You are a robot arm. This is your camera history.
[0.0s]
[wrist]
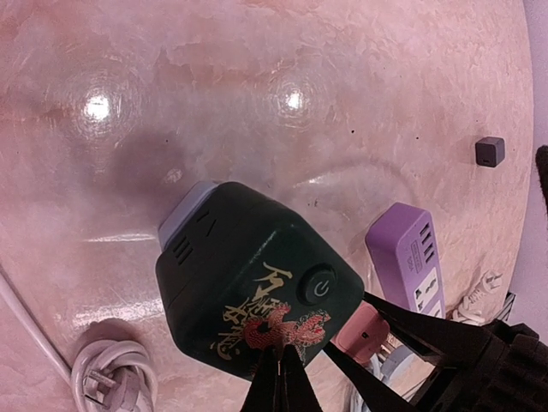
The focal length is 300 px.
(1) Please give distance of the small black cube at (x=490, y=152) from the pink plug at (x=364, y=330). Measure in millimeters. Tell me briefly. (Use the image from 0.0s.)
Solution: Approximately 270 millimetres.
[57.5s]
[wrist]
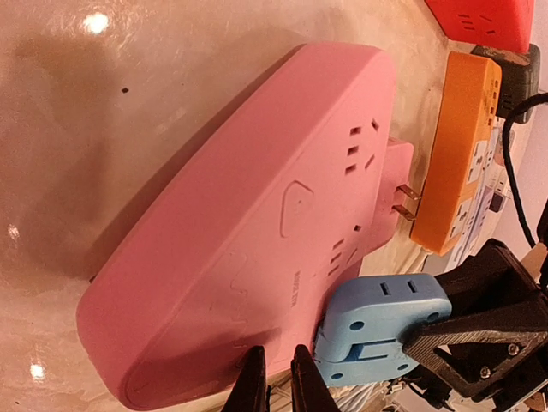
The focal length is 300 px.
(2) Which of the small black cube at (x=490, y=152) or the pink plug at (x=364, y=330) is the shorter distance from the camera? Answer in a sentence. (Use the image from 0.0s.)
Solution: The pink plug is nearer the lens.
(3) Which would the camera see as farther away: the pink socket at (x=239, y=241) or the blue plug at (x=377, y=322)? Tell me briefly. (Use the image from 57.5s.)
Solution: The blue plug, by depth.
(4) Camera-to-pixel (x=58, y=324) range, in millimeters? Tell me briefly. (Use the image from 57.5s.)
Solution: Maybe 88 millimetres.
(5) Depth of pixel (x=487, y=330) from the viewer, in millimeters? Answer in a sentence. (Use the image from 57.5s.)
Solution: Pixel (x=487, y=330) sits about 102 millimetres away.
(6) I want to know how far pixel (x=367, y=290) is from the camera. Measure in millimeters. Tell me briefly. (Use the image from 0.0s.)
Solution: 245 millimetres.
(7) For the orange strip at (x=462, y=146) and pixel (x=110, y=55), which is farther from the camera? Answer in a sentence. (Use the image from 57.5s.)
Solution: The orange strip at (x=462, y=146) is further.
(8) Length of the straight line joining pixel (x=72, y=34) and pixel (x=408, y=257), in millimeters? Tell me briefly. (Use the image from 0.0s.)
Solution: ~258 millimetres
